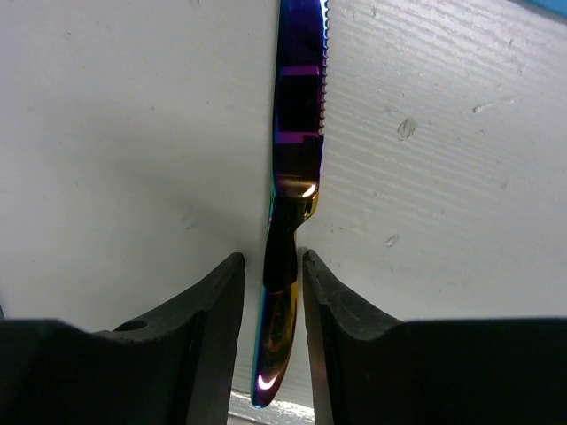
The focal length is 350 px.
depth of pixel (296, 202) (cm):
13.5
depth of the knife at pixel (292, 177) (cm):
13.1
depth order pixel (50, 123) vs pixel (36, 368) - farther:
pixel (50, 123)
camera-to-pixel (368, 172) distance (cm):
13.8
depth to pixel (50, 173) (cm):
14.3
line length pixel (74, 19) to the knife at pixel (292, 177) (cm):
9.7
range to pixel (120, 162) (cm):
14.1
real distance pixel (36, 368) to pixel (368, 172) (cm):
12.4
